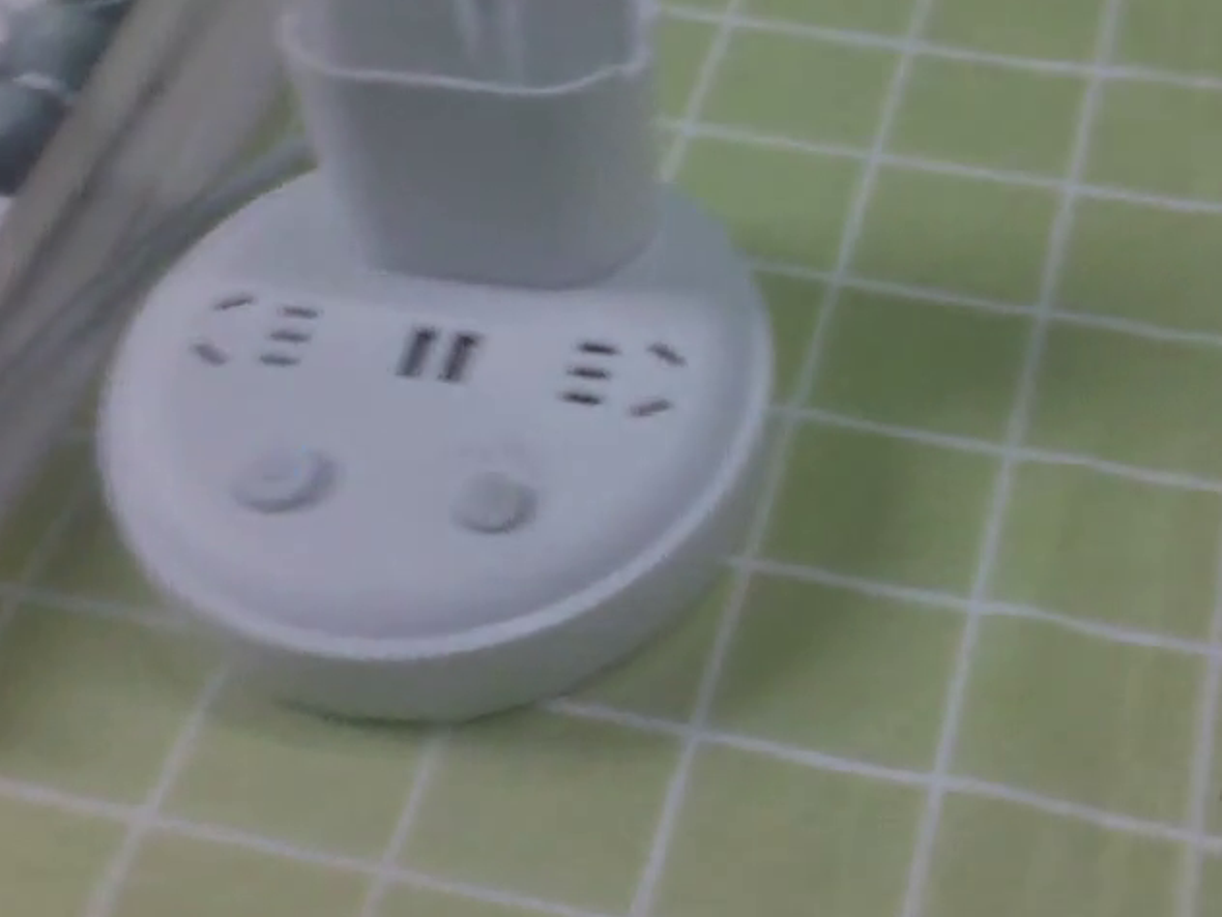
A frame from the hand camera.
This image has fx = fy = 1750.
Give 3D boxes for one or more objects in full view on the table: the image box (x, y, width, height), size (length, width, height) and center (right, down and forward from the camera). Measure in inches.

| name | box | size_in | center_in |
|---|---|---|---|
| white round power strip | [97, 174, 676, 546] | [5.2, 4.5, 1.3] | [-1.4, 0.0, 14.5] |

